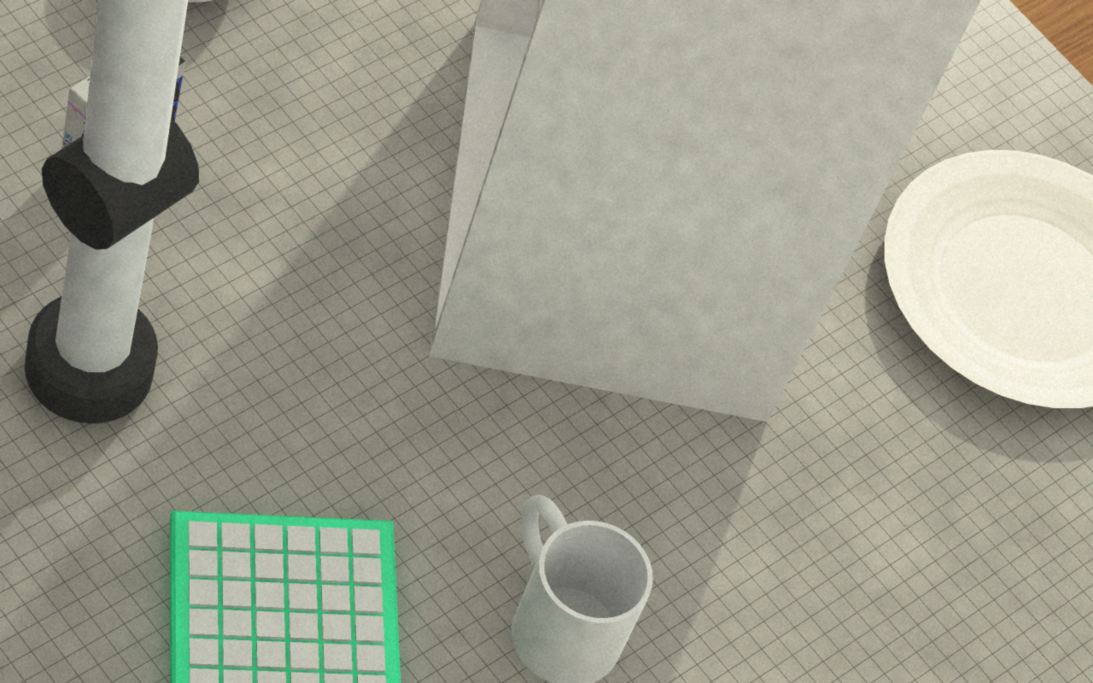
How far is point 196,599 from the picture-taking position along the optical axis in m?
1.759

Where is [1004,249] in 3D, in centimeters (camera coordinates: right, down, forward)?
(30.2, -6.0, 204.3)

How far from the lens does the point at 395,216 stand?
1.959m

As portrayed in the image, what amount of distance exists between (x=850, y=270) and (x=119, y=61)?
1.997 ft

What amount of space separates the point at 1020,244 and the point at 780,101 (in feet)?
1.383

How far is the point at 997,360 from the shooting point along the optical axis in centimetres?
198.4

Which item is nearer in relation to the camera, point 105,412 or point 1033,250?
point 105,412

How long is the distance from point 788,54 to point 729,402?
33.4 cm

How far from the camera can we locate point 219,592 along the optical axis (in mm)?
1769

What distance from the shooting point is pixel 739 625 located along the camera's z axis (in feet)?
6.055

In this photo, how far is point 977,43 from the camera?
84.42 inches

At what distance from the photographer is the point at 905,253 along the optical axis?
2010mm

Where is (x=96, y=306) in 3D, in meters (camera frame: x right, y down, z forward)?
(-0.254, -0.020, 1.750)

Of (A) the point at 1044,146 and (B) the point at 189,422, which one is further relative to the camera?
(A) the point at 1044,146

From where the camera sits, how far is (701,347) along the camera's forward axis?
6.142 ft

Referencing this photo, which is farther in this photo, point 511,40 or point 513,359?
point 511,40

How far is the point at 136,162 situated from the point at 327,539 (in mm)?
277
